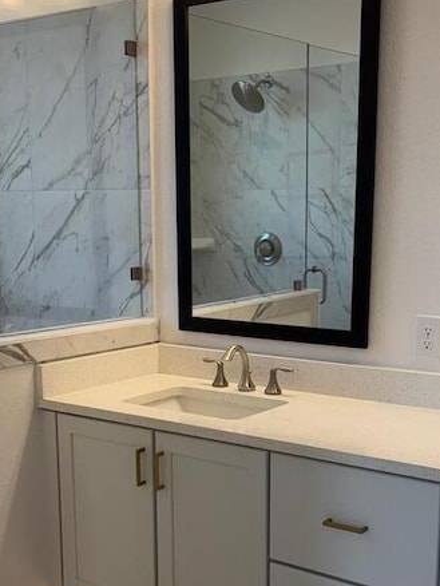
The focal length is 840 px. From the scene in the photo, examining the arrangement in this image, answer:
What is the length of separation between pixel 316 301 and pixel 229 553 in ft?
2.68

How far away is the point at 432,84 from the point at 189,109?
2.64 ft

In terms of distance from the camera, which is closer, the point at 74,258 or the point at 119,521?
the point at 119,521

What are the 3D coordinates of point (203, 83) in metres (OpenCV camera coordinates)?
(-0.05, -0.64, 2.72)

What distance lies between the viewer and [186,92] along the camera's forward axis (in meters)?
2.75

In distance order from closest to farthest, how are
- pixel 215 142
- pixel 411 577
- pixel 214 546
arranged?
pixel 411 577, pixel 214 546, pixel 215 142

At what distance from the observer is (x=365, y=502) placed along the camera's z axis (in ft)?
6.12

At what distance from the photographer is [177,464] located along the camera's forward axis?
2207mm

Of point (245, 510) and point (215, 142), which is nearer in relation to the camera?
point (245, 510)

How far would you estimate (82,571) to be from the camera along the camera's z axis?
2.48 m

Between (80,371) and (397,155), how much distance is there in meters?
1.14

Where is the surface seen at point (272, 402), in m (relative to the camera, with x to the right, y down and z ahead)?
(0.15, 0.32, 2.46)

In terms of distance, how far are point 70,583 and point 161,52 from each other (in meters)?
1.71

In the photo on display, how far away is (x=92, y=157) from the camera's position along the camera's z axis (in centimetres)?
294

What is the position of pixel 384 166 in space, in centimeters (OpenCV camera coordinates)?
(46, -34, 238)

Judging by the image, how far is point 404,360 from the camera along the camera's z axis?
238 cm

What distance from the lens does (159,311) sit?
2.90 meters

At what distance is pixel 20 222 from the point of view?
303 cm

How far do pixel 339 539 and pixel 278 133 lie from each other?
49.2 inches

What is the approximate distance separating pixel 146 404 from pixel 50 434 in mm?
306

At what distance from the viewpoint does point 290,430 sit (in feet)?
6.84

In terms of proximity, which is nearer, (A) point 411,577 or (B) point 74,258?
(A) point 411,577

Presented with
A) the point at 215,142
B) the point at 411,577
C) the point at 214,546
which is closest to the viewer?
the point at 411,577
